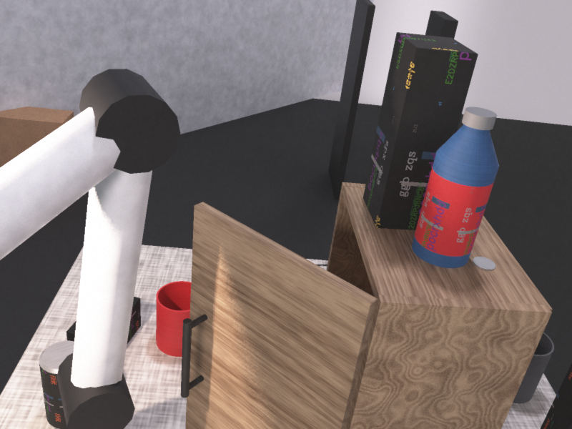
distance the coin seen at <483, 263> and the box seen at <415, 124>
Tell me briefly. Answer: Somewhere around 16.9 cm.
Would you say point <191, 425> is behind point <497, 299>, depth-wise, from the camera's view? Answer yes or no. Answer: yes
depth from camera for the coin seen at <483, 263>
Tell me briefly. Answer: 60.4 cm or so.
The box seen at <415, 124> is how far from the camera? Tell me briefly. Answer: I'd say 59.0 cm.
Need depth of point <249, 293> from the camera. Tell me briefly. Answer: Looks like 63.2 cm.
